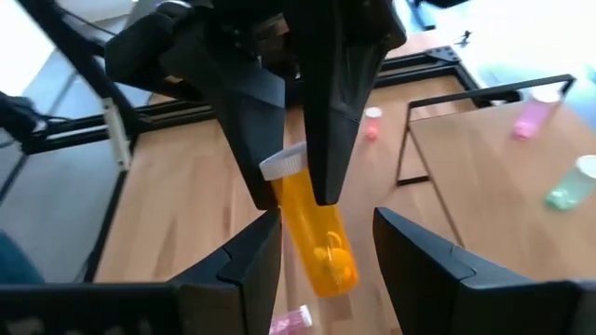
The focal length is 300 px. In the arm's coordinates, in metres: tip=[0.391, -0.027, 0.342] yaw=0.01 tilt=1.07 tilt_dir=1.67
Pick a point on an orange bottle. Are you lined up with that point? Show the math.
Orange bottle: pixel (325, 247)
Where the gripper would land, going straight down: (337, 245)
Error right in the picture ≈ -0.005 m
Error up in the picture ≈ 0.000 m
Picture right, in the arm's axes = (cos(yaw), sin(yaw)) = (cos(0.01), sin(0.01)) = (1.000, 0.010)
Picture up, in the arm's axes = (-sin(yaw), cos(yaw)) = (-0.010, 1.000)
Move = error right · picture right + error up · picture up = -0.005 · (1.000, 0.010) + 0.000 · (-0.010, 1.000) = (-0.005, 0.000) m
Goal = tip + move = (0.391, -0.027) + (-0.005, 0.000) = (0.386, -0.027) m
Length of the move = √((-0.005)² + 0.000²) = 0.005 m
Lined up (within 0.02 m)? 0.005 < 0.02, so yes
